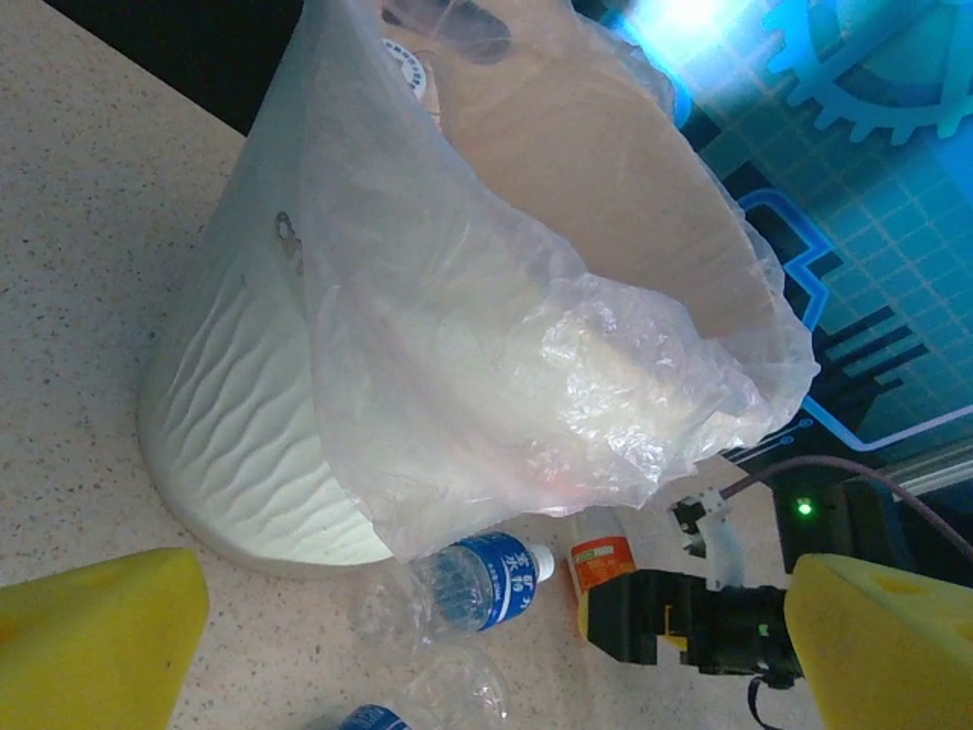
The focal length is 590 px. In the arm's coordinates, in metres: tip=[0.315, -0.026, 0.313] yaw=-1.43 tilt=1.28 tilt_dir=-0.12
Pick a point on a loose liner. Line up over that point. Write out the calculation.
Loose liner: pixel (608, 396)
Spot straight below the gripper: below the picture
Error right in the picture ≈ 0.030 m
Error up in the picture ≈ 0.050 m
Picture right, in the arm's axes = (cos(yaw), sin(yaw)) = (cos(-1.43), sin(-1.43)) = (0.140, -0.990)
Picture up, in the arm's axes = (-sin(yaw), cos(yaw)) = (0.990, 0.140)
Move = error right × picture right + error up × picture up = 0.030 × (0.140, -0.990) + 0.050 × (0.990, 0.140) = (0.054, -0.023) m
Target = tip + move = (0.315, -0.026) + (0.054, -0.023) = (0.369, -0.049) m
Distance to move = √(0.054² + (-0.023)²) = 0.059 m
Lined up already (within 0.02 m)? 0.059 ≥ 0.02, so no
